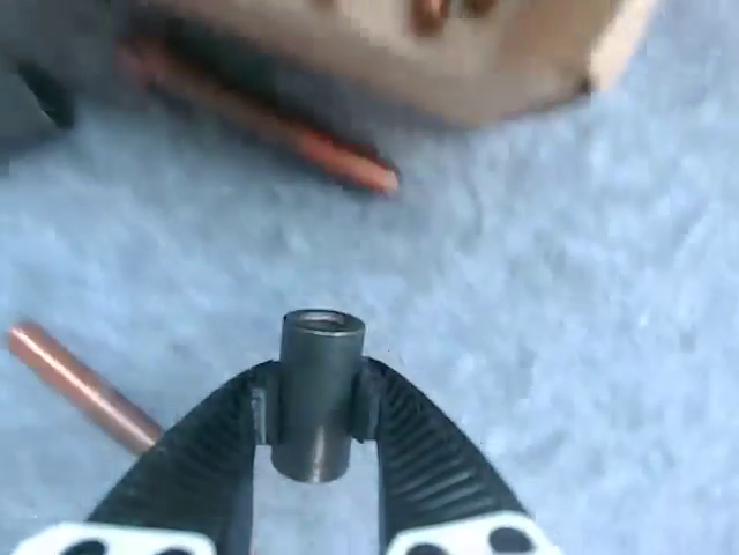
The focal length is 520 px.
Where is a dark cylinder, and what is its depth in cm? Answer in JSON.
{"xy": [321, 340], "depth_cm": 10.9}
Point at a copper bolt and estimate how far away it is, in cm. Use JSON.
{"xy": [90, 393], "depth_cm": 14.6}
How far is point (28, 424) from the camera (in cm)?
15.5
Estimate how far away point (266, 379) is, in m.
0.113
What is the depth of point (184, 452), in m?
0.091
